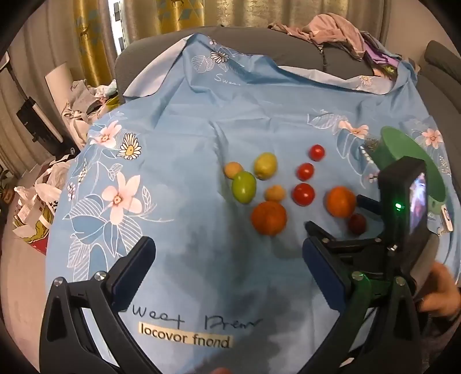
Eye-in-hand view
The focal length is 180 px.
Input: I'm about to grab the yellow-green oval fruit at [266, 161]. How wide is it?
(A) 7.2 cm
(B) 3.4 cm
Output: B
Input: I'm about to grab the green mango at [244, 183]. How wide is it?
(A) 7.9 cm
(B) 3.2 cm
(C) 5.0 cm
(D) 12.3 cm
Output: B
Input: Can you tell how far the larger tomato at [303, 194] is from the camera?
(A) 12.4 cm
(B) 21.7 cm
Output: B
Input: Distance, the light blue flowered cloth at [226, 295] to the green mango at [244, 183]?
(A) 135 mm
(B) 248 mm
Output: A
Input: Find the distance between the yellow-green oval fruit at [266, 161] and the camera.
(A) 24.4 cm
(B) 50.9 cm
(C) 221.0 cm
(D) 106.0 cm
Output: A
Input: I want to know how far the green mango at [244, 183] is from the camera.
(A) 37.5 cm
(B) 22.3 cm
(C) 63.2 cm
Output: B
